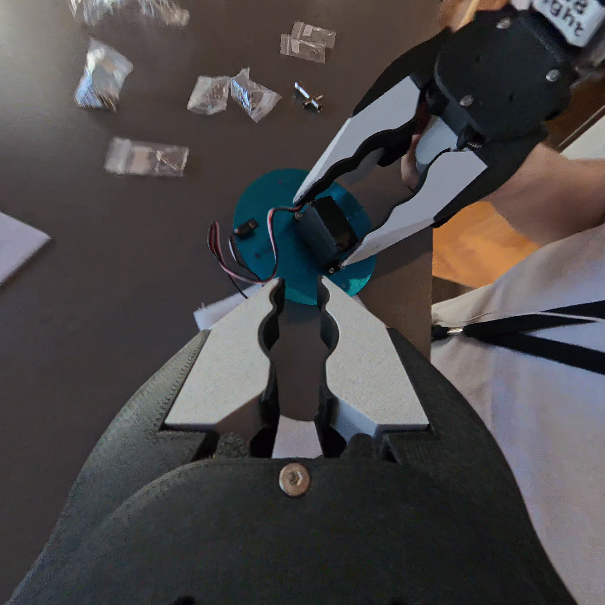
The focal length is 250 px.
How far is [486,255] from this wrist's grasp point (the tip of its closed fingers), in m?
2.193

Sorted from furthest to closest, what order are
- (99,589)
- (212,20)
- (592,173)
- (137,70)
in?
1. (212,20)
2. (137,70)
3. (592,173)
4. (99,589)

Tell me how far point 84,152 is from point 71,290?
138mm

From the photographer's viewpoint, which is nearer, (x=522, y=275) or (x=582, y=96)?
(x=522, y=275)

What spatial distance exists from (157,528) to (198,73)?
0.407 metres

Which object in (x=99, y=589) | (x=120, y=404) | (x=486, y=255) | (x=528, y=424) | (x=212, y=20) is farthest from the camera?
(x=486, y=255)

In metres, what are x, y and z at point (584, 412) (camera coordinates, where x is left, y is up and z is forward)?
(-0.181, -0.071, 0.163)

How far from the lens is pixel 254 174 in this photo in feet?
0.818

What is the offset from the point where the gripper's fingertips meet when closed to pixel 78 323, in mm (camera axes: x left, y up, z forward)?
(153, -29, 21)

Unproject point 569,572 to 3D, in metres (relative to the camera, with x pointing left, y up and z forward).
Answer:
(-0.152, -0.154, 0.145)

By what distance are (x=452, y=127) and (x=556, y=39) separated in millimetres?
54

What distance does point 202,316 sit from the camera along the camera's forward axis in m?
0.187

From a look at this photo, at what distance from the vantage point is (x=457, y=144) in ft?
0.528

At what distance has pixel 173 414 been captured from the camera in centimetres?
6.6

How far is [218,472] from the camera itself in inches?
2.02

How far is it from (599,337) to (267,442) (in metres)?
0.238

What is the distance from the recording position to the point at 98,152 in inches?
9.06

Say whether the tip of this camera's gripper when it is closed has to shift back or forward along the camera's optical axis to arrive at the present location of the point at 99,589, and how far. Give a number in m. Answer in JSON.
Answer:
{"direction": "back", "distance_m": 0.115}

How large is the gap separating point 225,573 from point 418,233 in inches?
10.73

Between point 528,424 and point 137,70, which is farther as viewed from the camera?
point 137,70

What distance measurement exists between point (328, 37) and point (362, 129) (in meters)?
0.347

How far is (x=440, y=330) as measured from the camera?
276 millimetres

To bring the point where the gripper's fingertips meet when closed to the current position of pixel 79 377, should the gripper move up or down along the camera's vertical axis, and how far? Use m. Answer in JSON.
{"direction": "down", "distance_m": 0.062}

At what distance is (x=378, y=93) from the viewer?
0.529 feet

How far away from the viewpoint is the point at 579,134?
2.362m

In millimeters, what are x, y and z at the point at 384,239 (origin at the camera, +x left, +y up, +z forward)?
(-54, 42, 168)

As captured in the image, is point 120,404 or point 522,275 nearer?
point 120,404
